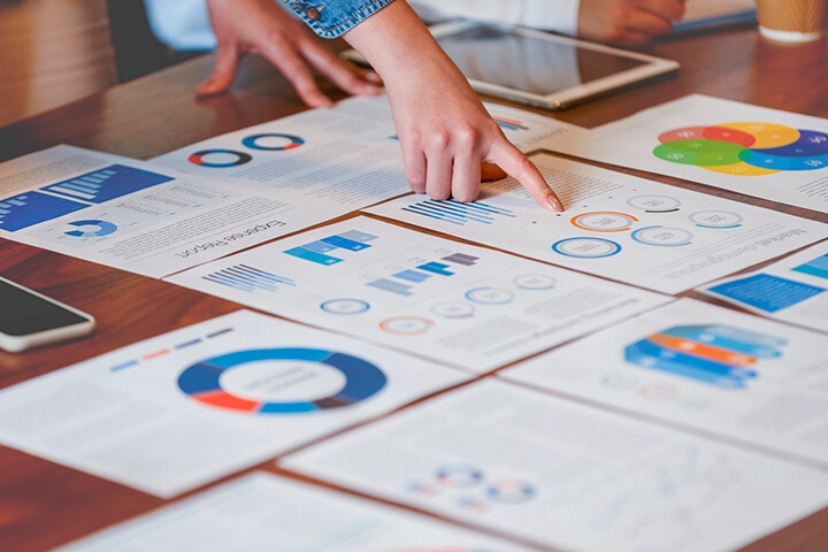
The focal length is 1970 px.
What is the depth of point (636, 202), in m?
1.543
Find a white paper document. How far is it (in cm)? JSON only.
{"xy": [421, 292], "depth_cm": 137.5}
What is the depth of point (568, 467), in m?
1.165
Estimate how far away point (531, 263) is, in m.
1.422
